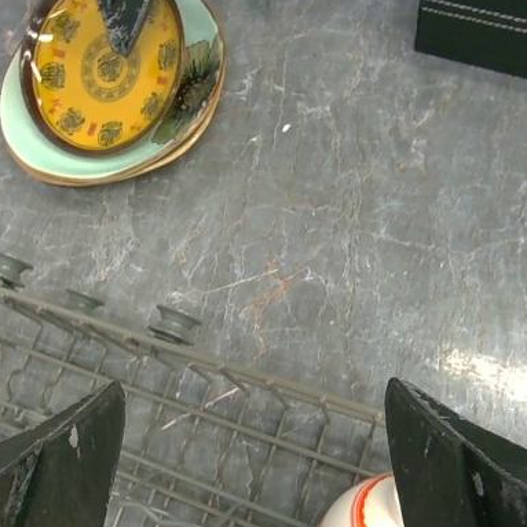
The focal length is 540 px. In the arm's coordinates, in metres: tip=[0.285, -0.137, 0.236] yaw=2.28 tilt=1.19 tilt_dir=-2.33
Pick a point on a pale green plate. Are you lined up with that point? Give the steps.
Pale green plate: at (36, 153)
Where the gripper would land if lowered straight down: (335, 452)
Gap right in the picture ≈ -0.224 m
Gap up in the picture ≈ 0.235 m
Picture right, in the arm's axes = (cos(yaw), sin(yaw)) = (cos(2.28), sin(2.28)) = (-0.651, 0.759)
Picture up, in the arm's axes = (-sin(yaw), cos(yaw)) = (-0.759, -0.651)
Move = gap right × picture right + gap up × picture up = -0.224 × (-0.651, 0.759) + 0.235 × (-0.759, -0.651) = (-0.033, -0.323) m
Goal = tip + move = (0.285, -0.137) + (-0.033, -0.323) = (0.252, -0.460) m
Length of the move = √((-0.033)² + (-0.323)²) = 0.325 m
Lined up (within 0.02 m)? 0.325 ≥ 0.02, so no
